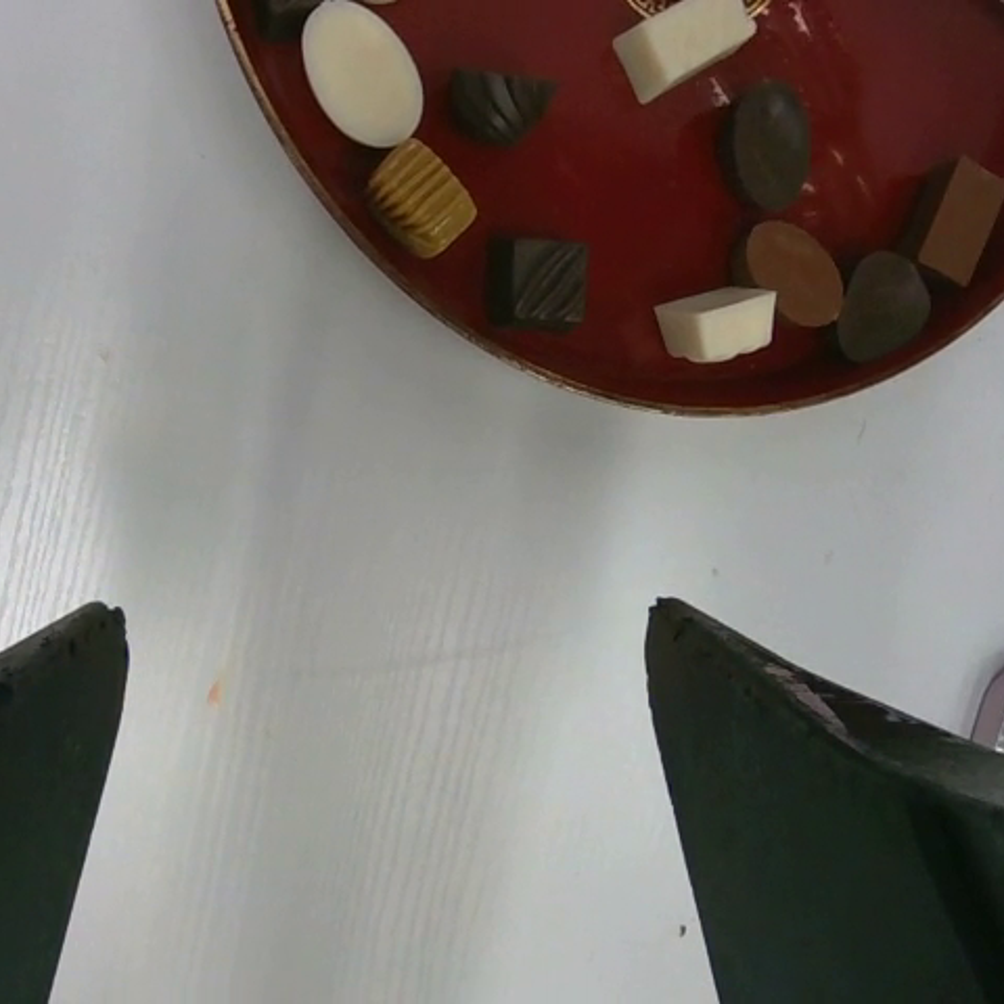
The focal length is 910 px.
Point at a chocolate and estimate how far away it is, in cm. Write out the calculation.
Position in the image: (500, 103)
Edge pixels: (452, 103), (544, 114)
Apparent size = √((544 - 452)² + (114 - 103)²) = 93 px
True size ≈ 2.5 cm
Distance = focal length · true size / apparent size = 910 · 2.5 / 93 = 24.5 cm
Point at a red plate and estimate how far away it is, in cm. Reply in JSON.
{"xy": [925, 78], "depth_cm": 29.3}
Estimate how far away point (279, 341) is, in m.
0.262
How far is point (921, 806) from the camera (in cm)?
7.1
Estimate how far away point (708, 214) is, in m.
0.281
